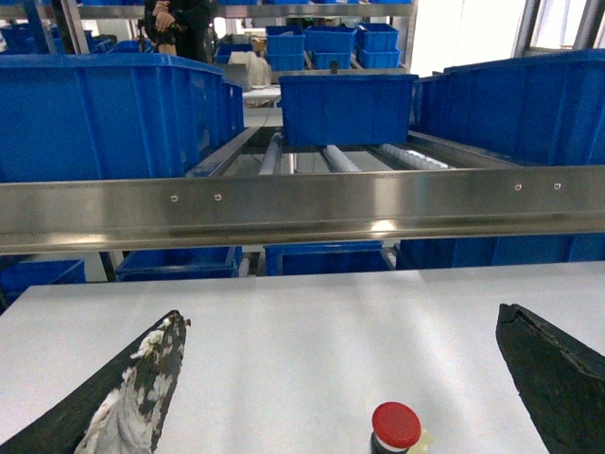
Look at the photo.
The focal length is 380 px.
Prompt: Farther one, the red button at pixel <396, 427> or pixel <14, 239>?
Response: It would be pixel <14, 239>.

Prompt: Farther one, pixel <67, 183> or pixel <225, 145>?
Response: It would be pixel <225, 145>.

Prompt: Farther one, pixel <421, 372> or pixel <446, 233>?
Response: It would be pixel <446, 233>.

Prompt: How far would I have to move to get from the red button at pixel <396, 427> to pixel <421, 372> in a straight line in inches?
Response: That's roughly 6.1 inches.

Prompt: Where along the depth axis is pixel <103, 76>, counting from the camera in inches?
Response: Close to 17.3 inches.

